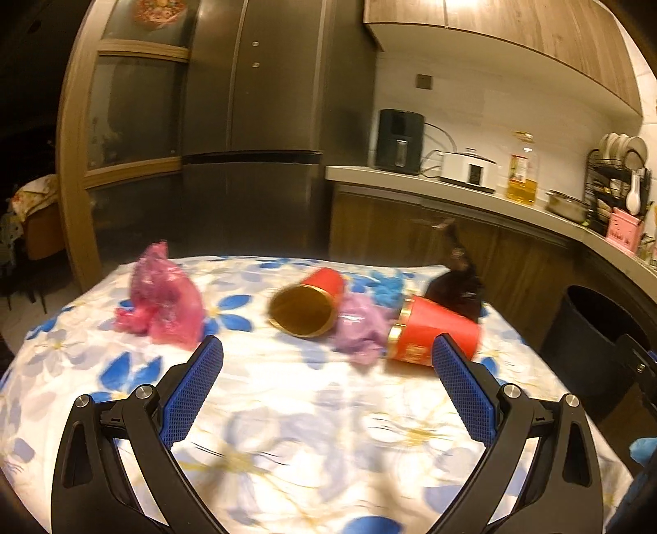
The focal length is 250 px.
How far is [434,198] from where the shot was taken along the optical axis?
76.0 centimetres

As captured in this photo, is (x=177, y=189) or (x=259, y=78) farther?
(x=177, y=189)

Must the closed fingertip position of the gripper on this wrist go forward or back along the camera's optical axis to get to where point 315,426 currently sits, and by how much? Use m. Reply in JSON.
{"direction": "forward", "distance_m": 0.040}

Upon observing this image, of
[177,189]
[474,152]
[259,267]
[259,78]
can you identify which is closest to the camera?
[259,267]

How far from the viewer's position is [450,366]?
8.9cm

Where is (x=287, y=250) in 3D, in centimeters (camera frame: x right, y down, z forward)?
(-14.3, -6.4, 90.7)

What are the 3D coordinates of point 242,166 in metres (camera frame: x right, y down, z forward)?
(-0.312, -0.377, 0.849)

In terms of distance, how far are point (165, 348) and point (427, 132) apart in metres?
1.389

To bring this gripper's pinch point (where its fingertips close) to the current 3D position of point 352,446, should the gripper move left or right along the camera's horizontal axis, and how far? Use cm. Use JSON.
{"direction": "right", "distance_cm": 1.9}

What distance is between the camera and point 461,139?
1061mm

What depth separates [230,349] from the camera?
0.236 meters

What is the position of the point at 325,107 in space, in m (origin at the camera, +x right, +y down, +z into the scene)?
(-0.003, -0.542, 0.729)

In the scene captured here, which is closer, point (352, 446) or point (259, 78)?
point (352, 446)

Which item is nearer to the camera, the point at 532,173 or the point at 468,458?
the point at 468,458

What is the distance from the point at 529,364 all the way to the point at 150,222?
1.426m

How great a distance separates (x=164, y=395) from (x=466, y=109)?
149.8 centimetres

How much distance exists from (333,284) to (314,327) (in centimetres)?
5.4

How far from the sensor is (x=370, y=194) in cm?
84.5

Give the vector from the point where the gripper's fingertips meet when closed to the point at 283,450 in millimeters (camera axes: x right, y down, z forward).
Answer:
(-32, 97, 18)

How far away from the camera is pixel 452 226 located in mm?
234

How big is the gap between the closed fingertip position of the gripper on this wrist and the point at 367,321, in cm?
12.2

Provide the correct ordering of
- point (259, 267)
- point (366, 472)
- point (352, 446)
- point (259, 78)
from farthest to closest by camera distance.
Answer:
point (259, 78)
point (259, 267)
point (352, 446)
point (366, 472)

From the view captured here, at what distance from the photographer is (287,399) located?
0.629 feet

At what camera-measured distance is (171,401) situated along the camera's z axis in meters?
0.061

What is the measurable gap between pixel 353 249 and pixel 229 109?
72.9 cm

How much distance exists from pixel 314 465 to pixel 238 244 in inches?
37.37

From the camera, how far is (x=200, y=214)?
102.8cm
